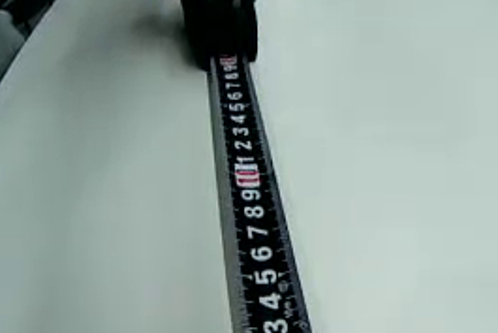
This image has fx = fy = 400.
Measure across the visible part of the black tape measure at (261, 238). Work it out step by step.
Physical span ≈ 2.4 cm
Edges: (225, 247), (285, 233)
Span in the image = √((285 - 225)² + (247 - 233)²) = 62 px
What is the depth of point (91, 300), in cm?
15.1
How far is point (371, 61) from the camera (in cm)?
23.8
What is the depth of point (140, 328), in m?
0.143
